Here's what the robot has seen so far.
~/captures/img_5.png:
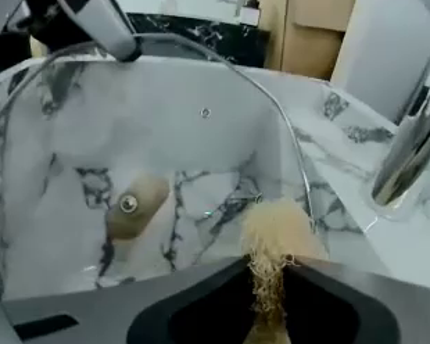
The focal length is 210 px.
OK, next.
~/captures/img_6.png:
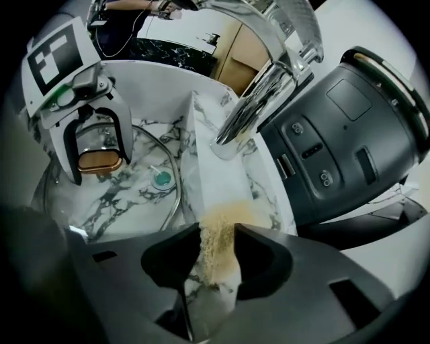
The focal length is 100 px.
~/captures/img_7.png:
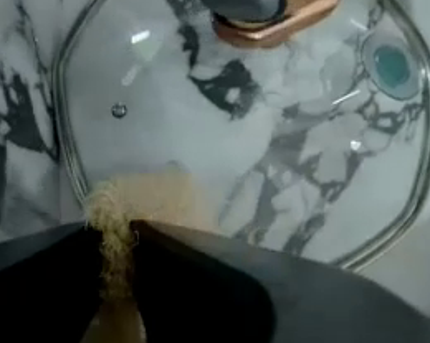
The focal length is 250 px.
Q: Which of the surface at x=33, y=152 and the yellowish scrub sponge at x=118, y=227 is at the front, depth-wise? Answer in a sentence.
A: Pretty sure it's the yellowish scrub sponge at x=118, y=227.
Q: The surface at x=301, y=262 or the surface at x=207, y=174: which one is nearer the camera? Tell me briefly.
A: Should be the surface at x=301, y=262.
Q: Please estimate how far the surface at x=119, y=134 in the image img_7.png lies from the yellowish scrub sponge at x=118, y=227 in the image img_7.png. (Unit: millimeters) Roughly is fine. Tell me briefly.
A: approx 85 mm
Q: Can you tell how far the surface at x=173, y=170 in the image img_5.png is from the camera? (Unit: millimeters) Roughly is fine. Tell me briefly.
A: Around 352 mm.
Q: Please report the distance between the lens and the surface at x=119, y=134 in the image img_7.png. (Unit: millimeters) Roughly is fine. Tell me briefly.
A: Looks like 171 mm.
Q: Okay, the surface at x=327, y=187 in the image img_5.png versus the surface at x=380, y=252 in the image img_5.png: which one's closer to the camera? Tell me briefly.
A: Closer: the surface at x=380, y=252 in the image img_5.png
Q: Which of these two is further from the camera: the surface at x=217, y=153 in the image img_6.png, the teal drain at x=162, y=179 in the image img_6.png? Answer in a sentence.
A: The teal drain at x=162, y=179 in the image img_6.png is further.
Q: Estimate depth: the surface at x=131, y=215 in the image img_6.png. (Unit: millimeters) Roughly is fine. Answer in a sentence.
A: That's 157 mm.
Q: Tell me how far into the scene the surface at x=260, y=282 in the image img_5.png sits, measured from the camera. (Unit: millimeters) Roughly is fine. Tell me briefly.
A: Roughly 97 mm from the viewpoint.
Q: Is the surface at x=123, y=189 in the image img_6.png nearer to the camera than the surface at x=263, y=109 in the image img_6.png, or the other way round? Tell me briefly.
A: Going with the surface at x=263, y=109 in the image img_6.png.
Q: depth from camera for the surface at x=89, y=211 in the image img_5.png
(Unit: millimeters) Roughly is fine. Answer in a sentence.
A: The camera is 269 mm from the surface at x=89, y=211 in the image img_5.png.
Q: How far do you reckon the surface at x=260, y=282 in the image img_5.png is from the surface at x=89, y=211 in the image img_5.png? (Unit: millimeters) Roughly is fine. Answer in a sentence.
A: That's roughly 254 mm.
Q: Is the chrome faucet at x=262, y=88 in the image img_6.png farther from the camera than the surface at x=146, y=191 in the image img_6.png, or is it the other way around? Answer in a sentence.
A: The surface at x=146, y=191 in the image img_6.png is more distant.
